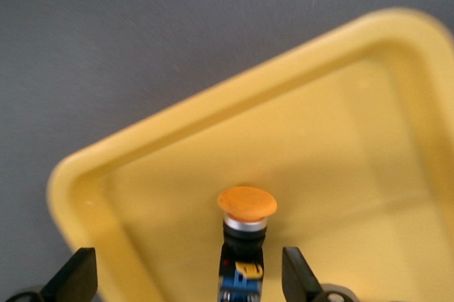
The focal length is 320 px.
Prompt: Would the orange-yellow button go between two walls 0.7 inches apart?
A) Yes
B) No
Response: B)

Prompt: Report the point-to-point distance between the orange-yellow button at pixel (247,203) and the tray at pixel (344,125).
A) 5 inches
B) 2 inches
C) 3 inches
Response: C)

